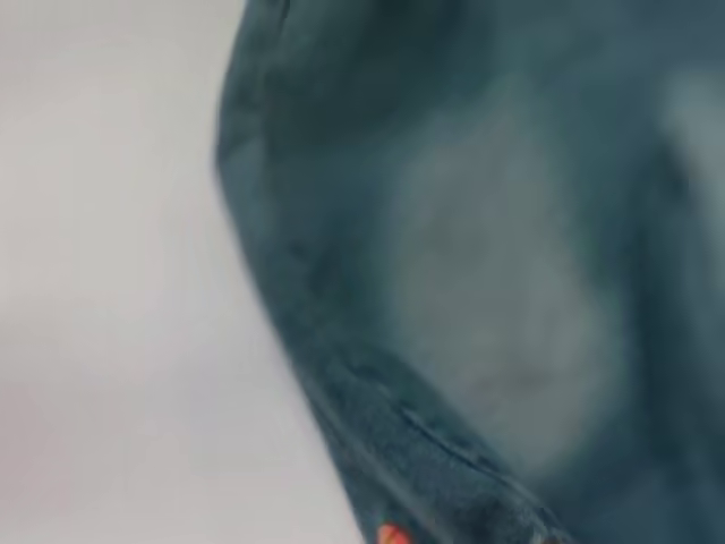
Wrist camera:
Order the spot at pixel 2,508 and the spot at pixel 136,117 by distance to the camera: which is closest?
the spot at pixel 2,508
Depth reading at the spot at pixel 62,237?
300 mm
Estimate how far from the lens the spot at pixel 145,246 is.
299 mm
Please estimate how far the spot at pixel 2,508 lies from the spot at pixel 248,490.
89 mm
